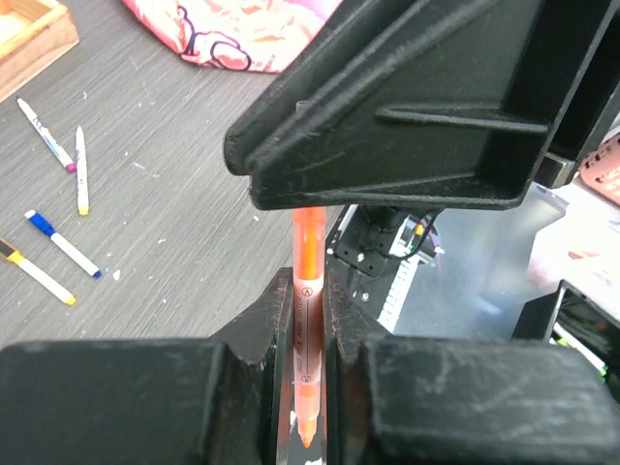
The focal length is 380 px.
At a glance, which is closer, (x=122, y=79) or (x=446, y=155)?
(x=446, y=155)

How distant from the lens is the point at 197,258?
1.555ft

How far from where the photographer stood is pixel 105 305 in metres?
0.423

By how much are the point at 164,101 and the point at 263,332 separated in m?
0.559

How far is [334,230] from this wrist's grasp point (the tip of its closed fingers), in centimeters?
39.9

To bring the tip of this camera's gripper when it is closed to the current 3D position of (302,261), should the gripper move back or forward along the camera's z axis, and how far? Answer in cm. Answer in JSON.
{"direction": "back", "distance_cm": 3.6}

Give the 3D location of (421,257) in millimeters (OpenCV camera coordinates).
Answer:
(166, 34, 563)

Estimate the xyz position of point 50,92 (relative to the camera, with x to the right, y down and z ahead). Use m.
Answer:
(-0.355, -0.194, 0.513)

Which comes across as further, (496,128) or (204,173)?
(204,173)

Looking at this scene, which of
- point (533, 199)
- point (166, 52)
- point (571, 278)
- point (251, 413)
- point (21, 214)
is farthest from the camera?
point (533, 199)

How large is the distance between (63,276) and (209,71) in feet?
1.237

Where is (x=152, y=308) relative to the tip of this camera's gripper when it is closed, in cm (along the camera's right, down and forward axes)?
(-17.9, 6.9, 28.6)

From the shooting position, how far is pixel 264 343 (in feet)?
0.255

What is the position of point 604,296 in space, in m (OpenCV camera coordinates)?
(0.405, 0.086, 0.517)

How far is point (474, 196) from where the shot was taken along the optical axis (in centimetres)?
11.2

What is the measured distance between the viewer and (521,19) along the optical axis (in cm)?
9.5

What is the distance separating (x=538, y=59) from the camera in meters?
0.099

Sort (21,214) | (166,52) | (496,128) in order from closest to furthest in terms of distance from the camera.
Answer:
(496,128) < (21,214) < (166,52)

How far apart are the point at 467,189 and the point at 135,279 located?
42.1 centimetres

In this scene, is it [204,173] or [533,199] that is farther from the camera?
[533,199]

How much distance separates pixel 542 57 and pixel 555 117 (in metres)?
0.016

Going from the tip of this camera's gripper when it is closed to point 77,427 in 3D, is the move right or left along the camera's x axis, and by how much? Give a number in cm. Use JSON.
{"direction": "left", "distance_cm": 1.7}

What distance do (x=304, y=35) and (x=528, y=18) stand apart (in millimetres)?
638

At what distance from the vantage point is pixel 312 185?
94 mm

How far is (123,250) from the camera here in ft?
1.487

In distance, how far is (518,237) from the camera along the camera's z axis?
633 millimetres

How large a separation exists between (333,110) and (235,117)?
531 mm
